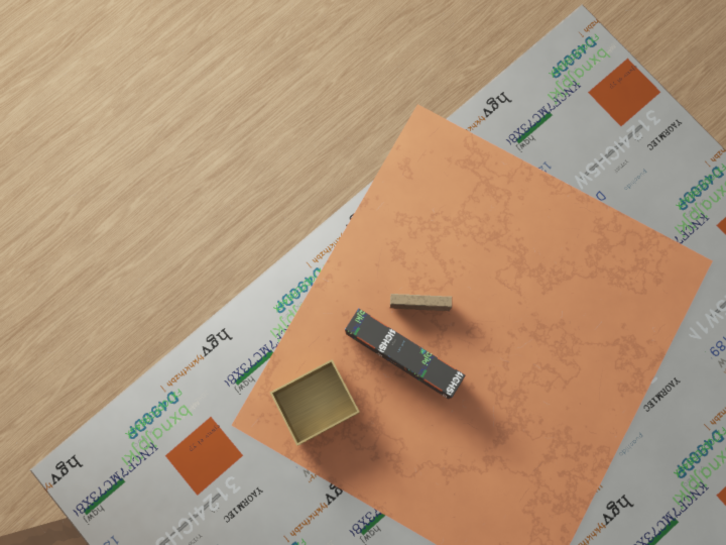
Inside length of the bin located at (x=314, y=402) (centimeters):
6.5
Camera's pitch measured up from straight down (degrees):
10
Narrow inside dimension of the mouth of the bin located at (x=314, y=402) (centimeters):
5.4
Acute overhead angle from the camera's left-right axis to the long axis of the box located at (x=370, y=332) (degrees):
32
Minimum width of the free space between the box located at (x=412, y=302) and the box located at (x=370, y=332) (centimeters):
2.2
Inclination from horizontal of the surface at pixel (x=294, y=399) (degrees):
0
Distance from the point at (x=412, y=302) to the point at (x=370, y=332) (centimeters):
5.5
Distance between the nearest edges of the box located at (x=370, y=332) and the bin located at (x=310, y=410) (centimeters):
3.1
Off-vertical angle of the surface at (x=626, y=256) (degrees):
90
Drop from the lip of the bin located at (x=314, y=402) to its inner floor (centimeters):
4.1
